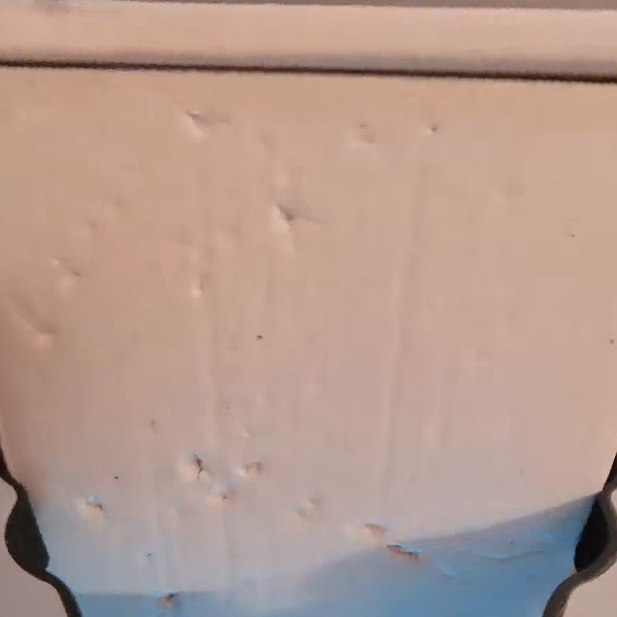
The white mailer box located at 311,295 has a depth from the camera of 8cm.
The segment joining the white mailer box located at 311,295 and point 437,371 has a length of 2cm.
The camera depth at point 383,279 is 8cm.
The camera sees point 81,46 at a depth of 8cm.
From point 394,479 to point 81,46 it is 7cm.
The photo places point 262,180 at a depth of 8cm.
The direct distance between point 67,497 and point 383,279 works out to 7cm.
